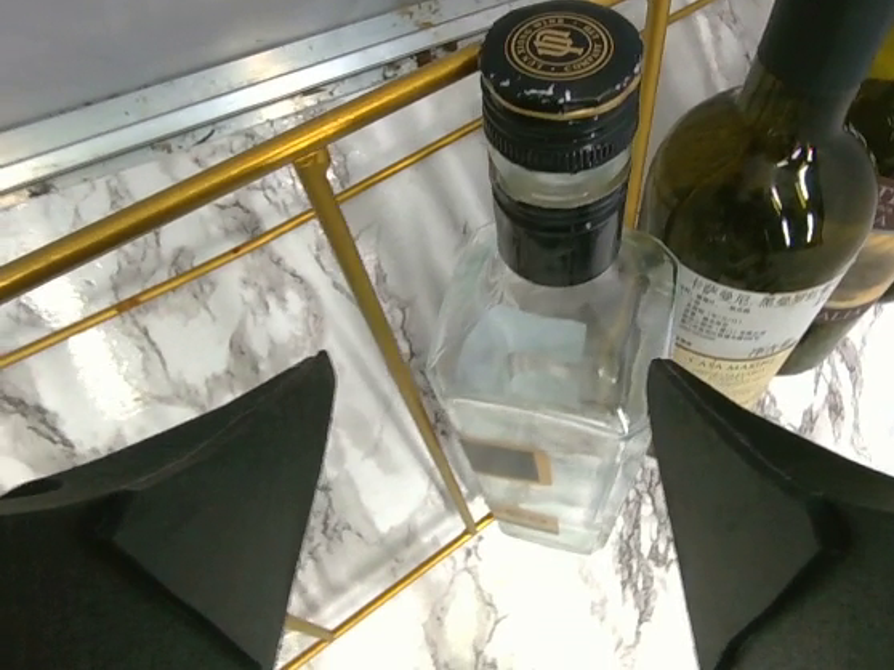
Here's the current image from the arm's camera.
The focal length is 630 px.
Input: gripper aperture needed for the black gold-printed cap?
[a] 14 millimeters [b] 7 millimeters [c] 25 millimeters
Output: c
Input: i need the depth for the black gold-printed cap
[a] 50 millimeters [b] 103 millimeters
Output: b
